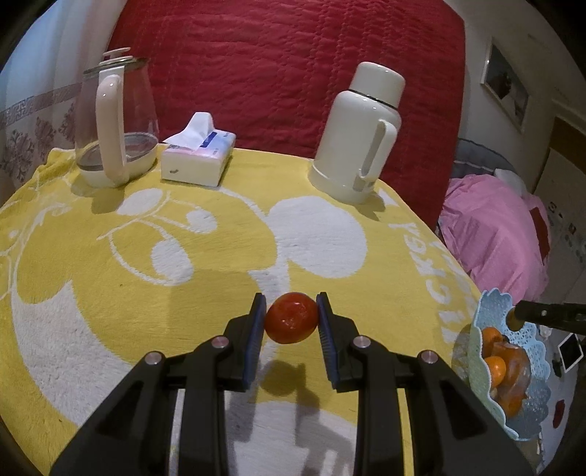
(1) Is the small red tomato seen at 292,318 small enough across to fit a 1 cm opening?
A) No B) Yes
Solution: A
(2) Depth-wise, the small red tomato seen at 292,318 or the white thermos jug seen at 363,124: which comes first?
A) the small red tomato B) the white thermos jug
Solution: A
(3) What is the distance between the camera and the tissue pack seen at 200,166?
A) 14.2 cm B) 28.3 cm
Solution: B
